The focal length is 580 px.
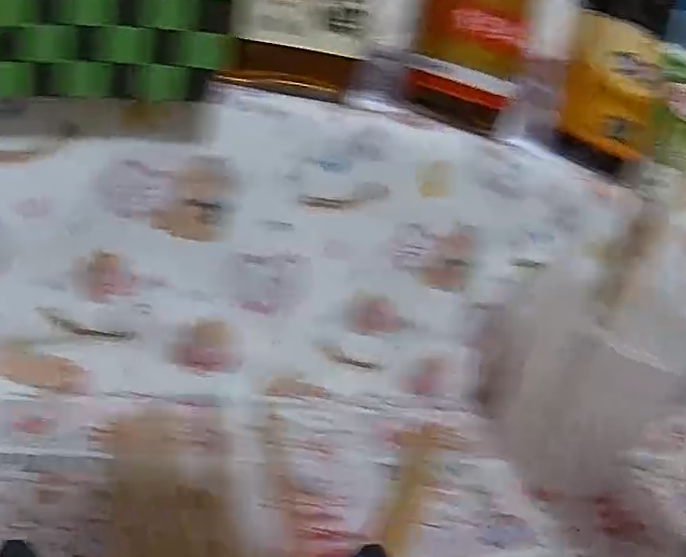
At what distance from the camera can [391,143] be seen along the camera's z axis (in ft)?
0.815

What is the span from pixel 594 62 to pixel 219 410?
0.295 metres

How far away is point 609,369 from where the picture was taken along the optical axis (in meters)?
0.240

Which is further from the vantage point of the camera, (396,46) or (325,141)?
(396,46)

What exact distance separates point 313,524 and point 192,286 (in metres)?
0.113

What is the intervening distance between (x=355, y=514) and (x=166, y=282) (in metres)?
0.126

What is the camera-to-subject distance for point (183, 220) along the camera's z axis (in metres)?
0.228

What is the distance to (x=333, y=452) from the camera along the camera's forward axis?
0.256m

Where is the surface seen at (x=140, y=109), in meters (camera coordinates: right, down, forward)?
(-0.072, -0.066, 0.201)

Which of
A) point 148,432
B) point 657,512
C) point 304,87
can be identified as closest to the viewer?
point 148,432

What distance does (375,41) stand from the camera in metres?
0.299

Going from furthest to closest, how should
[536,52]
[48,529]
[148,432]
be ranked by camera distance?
1. [536,52]
2. [148,432]
3. [48,529]

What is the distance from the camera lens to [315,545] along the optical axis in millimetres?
200

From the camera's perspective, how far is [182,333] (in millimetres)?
251

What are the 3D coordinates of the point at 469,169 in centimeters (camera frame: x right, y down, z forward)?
(6.2, -5.3, 26.8)

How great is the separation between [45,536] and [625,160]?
0.364 meters

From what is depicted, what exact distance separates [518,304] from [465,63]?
0.436 feet

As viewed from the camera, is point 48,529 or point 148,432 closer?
point 48,529

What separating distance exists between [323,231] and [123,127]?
97mm

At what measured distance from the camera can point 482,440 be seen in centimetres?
30.0

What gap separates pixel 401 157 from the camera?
25.3 cm

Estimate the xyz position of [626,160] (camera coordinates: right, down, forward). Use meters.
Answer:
(0.180, -0.080, 0.325)

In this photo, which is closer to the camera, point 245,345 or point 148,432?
point 148,432
